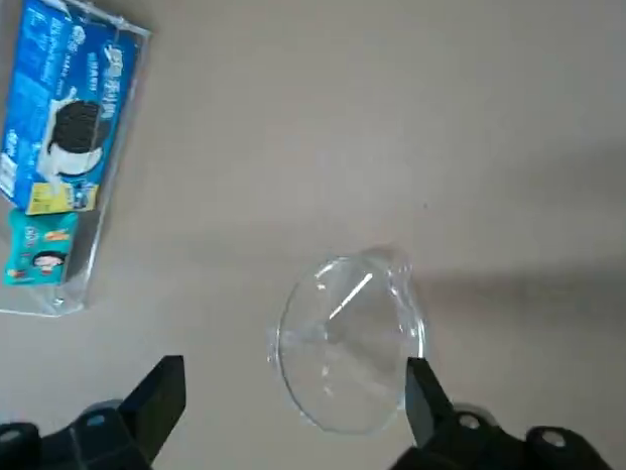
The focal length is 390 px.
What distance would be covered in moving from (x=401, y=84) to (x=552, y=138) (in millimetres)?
100

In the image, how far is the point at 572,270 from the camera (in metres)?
0.236

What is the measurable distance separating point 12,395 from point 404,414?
21.93 inches

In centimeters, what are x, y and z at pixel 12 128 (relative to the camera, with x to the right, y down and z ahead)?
(-26.2, -9.3, 34.3)

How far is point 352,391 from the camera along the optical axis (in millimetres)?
315

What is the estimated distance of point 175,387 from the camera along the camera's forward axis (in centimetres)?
13.5

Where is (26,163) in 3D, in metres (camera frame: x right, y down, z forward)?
(-0.251, -0.062, 0.343)

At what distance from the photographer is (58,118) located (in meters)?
0.333

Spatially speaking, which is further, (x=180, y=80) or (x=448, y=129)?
(x=180, y=80)

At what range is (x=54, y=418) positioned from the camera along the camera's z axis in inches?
20.11

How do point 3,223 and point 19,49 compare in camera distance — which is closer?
point 19,49

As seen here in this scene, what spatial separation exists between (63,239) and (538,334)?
423 mm

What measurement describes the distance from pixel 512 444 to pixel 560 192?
0.188 m

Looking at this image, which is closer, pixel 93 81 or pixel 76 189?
pixel 93 81

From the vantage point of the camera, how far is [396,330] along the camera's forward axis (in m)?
0.291

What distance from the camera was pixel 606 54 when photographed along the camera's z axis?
215 mm

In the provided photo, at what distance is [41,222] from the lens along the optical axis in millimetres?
368

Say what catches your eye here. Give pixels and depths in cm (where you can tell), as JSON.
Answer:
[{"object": "brown table", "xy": [297, 110], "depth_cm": 29.9}, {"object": "small clear glassy funnel", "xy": [347, 358]}]
